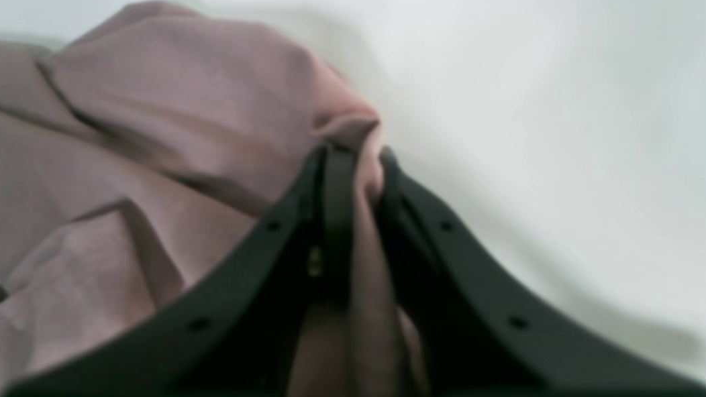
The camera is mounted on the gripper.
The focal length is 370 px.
> quick check: point (x=47, y=149) or point (x=437, y=0) closer to cam?
Point (x=437, y=0).
> quick check: point (x=637, y=208) or point (x=438, y=88) closer to cam?
Point (x=637, y=208).
> For this image, determine the depth of point (x=496, y=41). Use inches.
Estimated at 4.2 inches.
